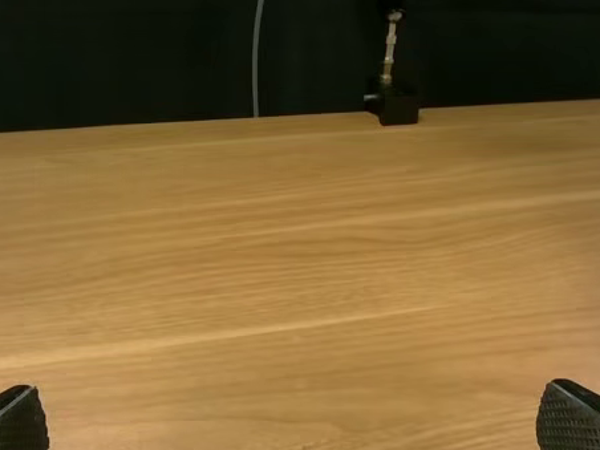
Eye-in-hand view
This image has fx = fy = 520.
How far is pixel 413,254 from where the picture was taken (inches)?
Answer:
approximately 15.3 inches
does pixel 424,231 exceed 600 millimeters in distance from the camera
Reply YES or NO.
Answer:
NO
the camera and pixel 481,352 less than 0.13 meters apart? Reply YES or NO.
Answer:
NO
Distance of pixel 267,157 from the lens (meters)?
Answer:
approximately 0.517 meters
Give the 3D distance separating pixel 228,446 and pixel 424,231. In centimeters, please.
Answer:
approximately 23.6 centimeters
